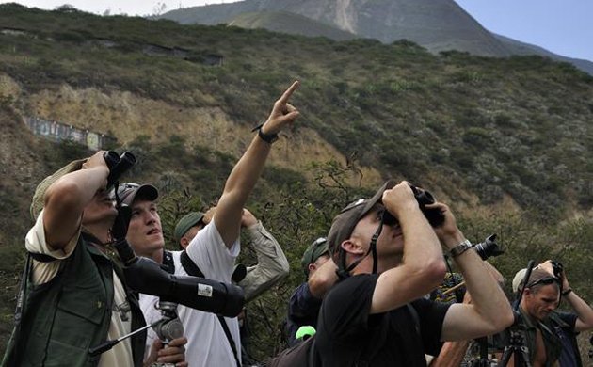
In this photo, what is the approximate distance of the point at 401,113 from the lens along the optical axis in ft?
112

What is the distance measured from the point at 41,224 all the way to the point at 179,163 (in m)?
21.6

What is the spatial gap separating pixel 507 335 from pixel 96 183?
8.00ft

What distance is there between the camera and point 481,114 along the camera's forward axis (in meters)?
35.8

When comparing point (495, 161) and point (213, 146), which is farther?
point (495, 161)

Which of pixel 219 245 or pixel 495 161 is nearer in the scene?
pixel 219 245

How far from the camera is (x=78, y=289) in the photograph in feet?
7.70

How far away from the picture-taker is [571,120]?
3694 cm

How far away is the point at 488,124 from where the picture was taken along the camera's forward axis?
34.8 meters

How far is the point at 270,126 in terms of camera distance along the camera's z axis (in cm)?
301

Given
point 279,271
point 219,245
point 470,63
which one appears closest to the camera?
point 219,245

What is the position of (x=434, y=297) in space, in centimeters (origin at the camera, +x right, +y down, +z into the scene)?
(62, 51, 349)

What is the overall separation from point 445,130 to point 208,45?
1487 cm

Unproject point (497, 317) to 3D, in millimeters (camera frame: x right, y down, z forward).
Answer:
(631, 421, 2441)

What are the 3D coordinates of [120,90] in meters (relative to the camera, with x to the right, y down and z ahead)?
(-6.05, -3.19, 26.78)

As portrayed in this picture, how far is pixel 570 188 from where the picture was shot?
96.2 ft

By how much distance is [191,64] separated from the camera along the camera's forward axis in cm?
3306

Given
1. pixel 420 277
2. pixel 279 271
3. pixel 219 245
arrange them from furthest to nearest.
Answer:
pixel 279 271 > pixel 219 245 > pixel 420 277

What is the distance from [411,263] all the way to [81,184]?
0.99 m

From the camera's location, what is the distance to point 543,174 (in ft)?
99.5

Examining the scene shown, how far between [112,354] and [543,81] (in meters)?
42.4

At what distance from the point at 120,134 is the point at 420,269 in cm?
2345

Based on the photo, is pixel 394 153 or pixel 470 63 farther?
pixel 470 63
